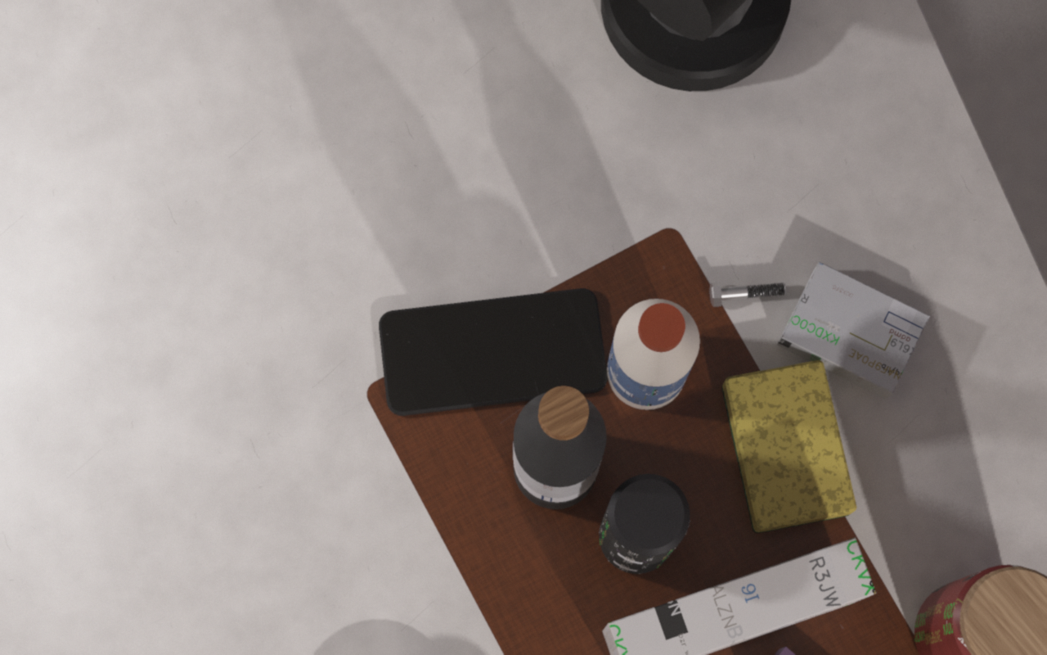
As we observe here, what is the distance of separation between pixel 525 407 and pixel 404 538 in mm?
179

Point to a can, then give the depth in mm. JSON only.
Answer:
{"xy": [644, 523], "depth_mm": 1199}

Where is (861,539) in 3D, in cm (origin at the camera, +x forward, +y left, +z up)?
(133.1, -24.0, -15.1)

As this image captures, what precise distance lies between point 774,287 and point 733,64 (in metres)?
0.17

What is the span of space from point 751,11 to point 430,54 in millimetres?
241

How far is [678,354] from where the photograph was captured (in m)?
1.24

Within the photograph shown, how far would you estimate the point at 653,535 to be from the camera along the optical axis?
3.927ft

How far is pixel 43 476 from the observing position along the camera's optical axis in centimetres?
133.8

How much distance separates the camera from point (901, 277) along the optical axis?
1373 millimetres

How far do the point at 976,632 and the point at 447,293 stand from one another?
0.45 meters

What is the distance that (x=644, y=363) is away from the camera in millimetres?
1239

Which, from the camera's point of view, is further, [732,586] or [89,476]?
[89,476]

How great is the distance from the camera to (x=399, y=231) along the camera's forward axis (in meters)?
1.38

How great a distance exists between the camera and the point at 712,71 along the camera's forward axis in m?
1.37

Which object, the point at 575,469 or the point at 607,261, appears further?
the point at 607,261

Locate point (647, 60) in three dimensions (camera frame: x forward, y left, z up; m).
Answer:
(1.375, -0.091, 0.195)

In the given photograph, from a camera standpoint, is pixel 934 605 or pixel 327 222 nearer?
pixel 934 605

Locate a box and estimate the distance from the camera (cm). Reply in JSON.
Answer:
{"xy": [853, 330], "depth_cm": 133.8}

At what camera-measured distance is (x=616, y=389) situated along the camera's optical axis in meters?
1.34
